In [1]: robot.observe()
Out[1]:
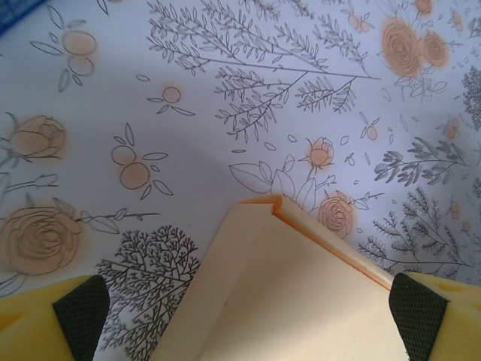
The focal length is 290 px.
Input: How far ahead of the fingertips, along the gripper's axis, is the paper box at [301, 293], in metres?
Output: 0.007
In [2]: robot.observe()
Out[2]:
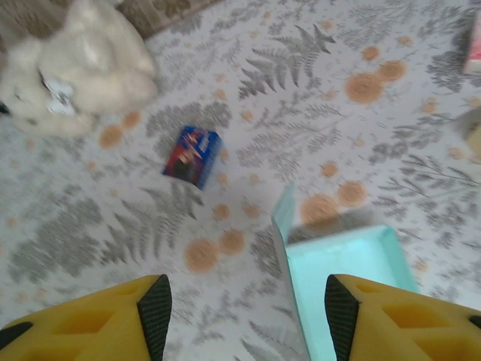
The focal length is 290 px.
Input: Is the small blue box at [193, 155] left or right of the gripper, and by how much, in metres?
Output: left by 0.064
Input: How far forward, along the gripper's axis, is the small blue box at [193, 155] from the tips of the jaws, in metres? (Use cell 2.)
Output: 0.271
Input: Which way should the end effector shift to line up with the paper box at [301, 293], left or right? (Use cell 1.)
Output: right
